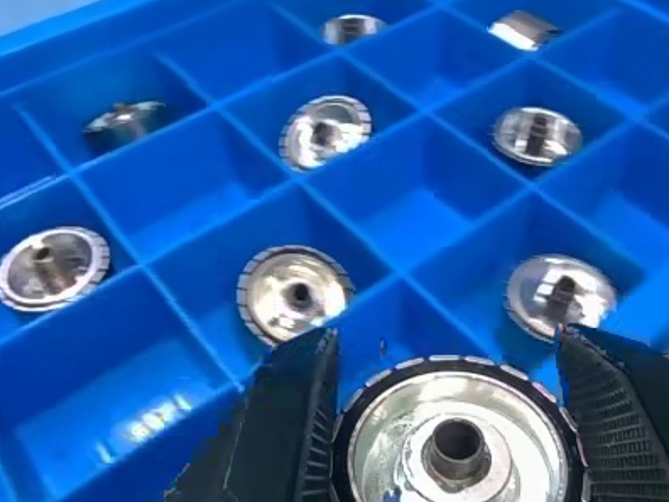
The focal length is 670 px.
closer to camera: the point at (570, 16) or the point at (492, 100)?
the point at (492, 100)
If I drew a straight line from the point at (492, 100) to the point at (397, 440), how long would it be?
20.6 cm
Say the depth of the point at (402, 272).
19.9 cm
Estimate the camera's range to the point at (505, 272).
23.7 cm
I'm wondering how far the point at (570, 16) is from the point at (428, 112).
11.5 cm
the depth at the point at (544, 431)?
9.2 cm
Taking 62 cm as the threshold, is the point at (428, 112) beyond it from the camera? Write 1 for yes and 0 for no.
0
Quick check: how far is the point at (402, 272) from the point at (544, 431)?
10.9 cm
